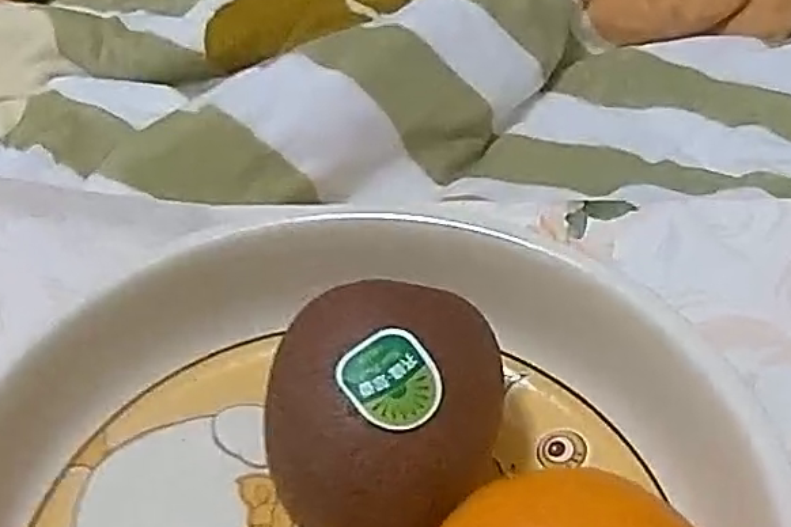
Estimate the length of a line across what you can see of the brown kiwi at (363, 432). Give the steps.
Real size ≈ 6.0 cm
Endpoints: (290, 518), (472, 305)
Size in the image = √((472 - 290)² + (518 - 305)²) = 280 px
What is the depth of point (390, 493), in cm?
16.0
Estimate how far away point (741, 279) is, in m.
0.235
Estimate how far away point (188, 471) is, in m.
0.196
